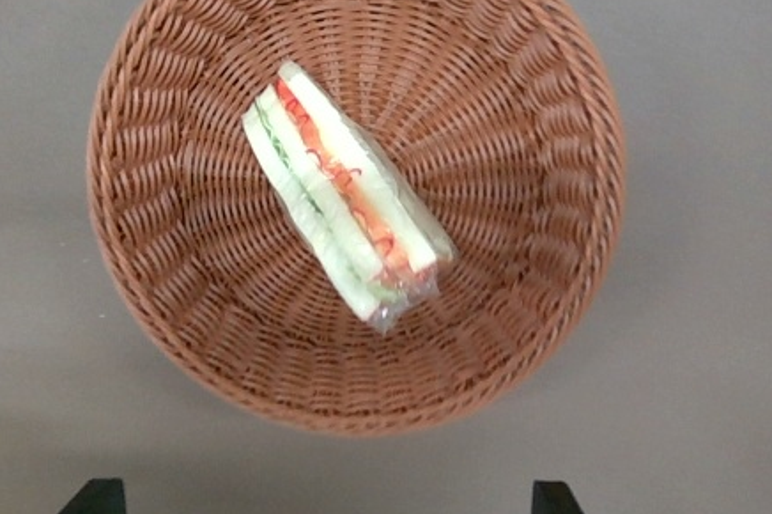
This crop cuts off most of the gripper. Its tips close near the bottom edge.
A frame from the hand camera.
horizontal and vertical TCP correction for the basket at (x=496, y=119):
Right: 7.9 cm / up: 9.9 cm
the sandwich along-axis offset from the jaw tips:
17.7 cm
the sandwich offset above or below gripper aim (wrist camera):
Up: 5.1 cm
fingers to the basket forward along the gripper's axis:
25.8 cm
